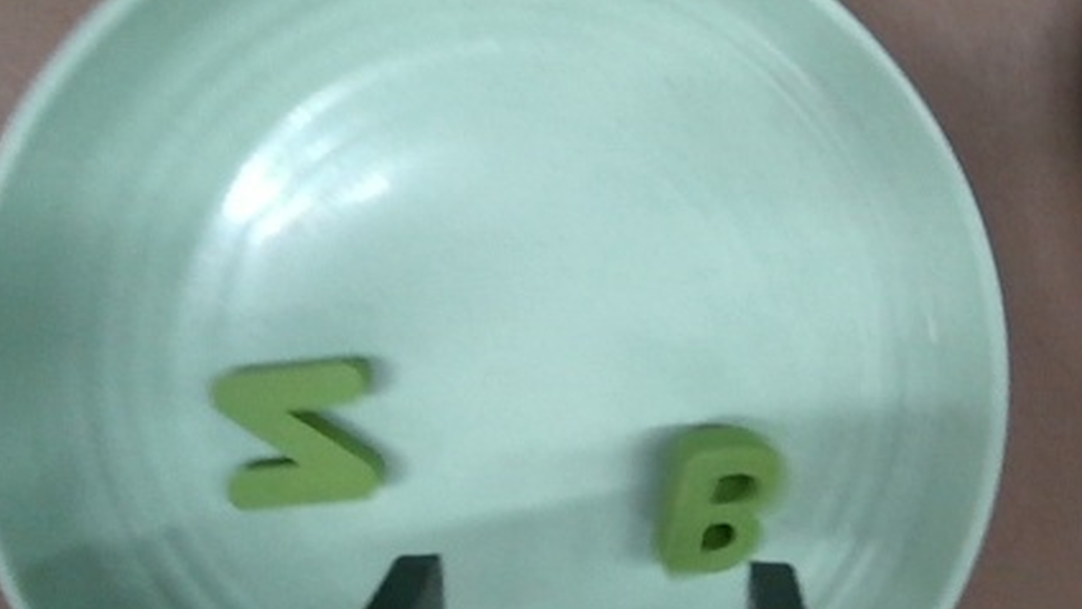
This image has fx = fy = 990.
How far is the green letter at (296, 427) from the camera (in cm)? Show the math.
Physical span ≈ 2.9 cm
Opposite edges: (290, 365), (305, 502)
Span in pixels = √((305 − 290)² + (502 − 365)²) = 138 px
Depth = focal length × physical span ÷ span in pixels = 990 × 2.9 ÷ 138 = 20.8 cm
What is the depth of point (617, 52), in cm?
19.6
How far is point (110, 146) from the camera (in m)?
0.186
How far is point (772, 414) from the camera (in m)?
0.210
